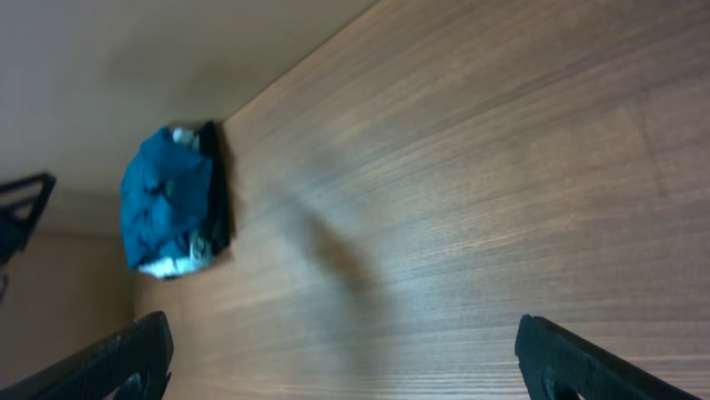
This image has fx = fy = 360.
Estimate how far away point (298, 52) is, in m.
0.605
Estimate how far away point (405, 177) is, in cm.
47.3
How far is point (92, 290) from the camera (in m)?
0.929
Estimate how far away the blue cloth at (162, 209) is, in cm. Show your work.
True size ≈ 25.2 cm
Endpoints: (158, 258), (170, 131)
Size in the image = sqrt((170 - 158)^2 + (258 - 131)^2) = 128 px
Depth = focal length * true size / size in the image = 360 * 25.2 / 128 = 70.9 cm
